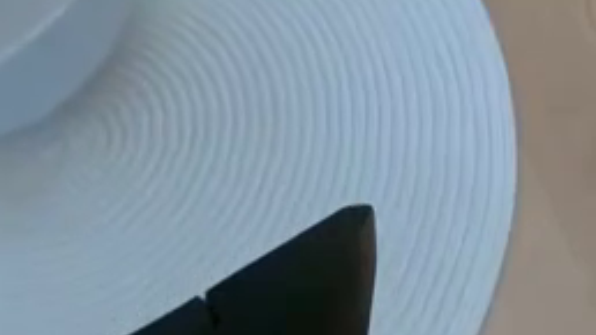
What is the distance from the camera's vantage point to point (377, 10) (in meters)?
0.327

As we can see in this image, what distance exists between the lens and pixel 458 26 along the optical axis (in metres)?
0.313

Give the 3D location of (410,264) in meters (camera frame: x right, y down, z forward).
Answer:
(0.041, 0.035, 0.275)

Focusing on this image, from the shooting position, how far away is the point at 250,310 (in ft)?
0.246

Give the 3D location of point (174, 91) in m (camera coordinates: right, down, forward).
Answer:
(-0.050, -0.033, 0.332)

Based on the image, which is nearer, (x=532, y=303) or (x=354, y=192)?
(x=532, y=303)

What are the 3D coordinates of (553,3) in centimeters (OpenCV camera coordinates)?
(11.1, -7.2, 31.0)

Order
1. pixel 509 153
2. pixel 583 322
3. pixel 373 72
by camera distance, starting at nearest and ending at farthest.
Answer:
1. pixel 583 322
2. pixel 509 153
3. pixel 373 72

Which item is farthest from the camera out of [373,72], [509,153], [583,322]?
[373,72]

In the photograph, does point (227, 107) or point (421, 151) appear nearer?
point (421, 151)

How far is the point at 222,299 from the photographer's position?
7.9cm

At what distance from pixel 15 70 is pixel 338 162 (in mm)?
118

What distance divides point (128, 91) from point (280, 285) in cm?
26.9

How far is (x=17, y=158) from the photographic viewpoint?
334 millimetres

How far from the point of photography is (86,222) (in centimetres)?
31.4

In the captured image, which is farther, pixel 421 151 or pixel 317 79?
pixel 317 79

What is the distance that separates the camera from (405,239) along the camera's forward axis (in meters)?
0.279

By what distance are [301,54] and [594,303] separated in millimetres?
159

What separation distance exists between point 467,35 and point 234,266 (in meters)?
0.132

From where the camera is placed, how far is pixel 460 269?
0.269 metres

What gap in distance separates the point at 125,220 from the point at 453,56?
0.473 feet

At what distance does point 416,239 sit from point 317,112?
6.9 cm

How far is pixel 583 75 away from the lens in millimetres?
292
